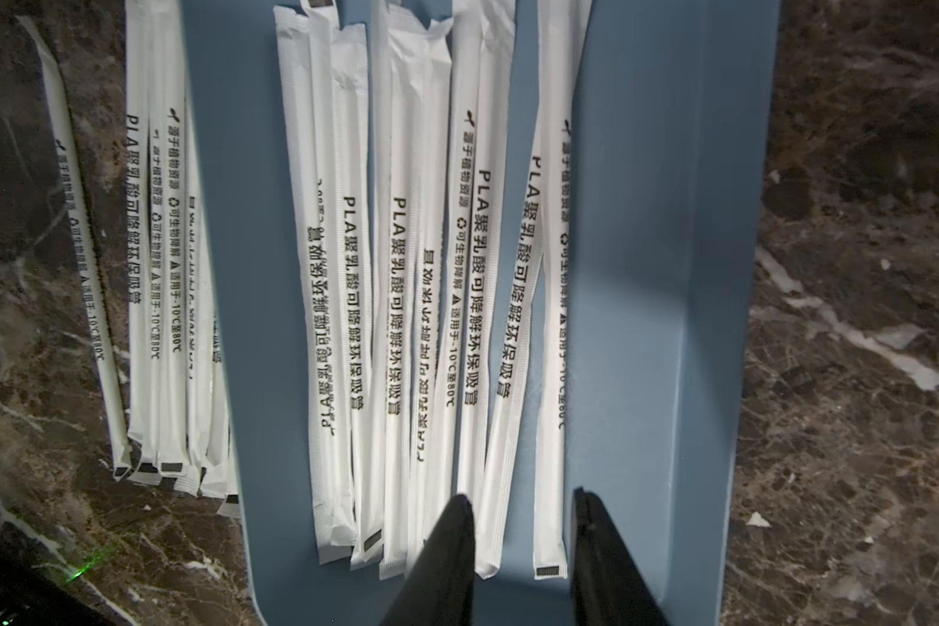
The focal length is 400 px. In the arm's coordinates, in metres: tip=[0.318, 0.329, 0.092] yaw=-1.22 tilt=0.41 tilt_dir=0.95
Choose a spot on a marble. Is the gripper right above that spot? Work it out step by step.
Marble: pixel (931, 106)
Where the gripper would land: (560, 394)
Gap right in the picture ≈ 0.116 m
Gap up in the picture ≈ 0.100 m
Picture right, in the arm's axes = (cos(yaw), sin(yaw)) = (cos(-1.22), sin(-1.22)) = (0.344, -0.939)
Picture up, in the arm's axes = (-sin(yaw), cos(yaw)) = (0.939, 0.344)
Move = gap right · picture right + gap up · picture up = 0.116 · (0.344, -0.939) + 0.100 · (0.939, 0.344) = (0.134, -0.075) m
Target = tip + move = (0.318, 0.329) + (0.134, -0.075) = (0.452, 0.254) m
Length of the move = √(0.134² + (-0.075)²) = 0.154 m
Lined up (within 0.02 m)? 0.154 ≥ 0.02, so no
